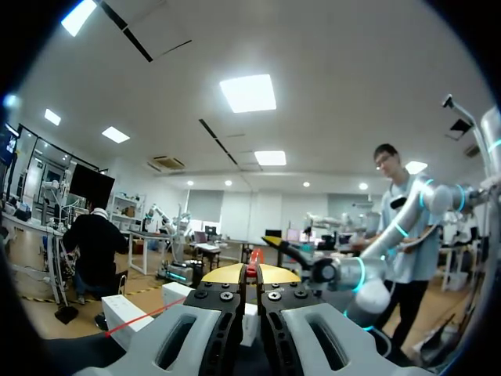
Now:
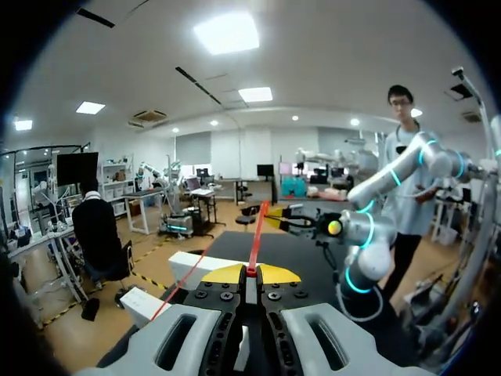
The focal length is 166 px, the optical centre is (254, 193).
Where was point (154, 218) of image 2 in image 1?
[155, 262]
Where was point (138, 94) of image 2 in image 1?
[162, 137]
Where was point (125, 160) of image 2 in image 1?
[137, 199]
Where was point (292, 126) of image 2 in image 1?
[303, 193]
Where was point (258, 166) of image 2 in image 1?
[267, 231]
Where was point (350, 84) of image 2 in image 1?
[358, 147]
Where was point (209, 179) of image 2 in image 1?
[216, 238]
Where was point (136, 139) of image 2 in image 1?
[152, 181]
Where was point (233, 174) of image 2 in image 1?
[241, 236]
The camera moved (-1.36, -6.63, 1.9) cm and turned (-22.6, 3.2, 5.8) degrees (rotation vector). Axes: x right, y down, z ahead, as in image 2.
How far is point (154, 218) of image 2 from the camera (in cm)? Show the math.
Match in image 1: (155, 262)
Lens distortion: too large to triangulate
Depth ~ 346.1 cm
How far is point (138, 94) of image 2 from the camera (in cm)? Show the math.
Match in image 1: (162, 137)
Lens distortion: too large to triangulate
Depth ~ 204.8 cm
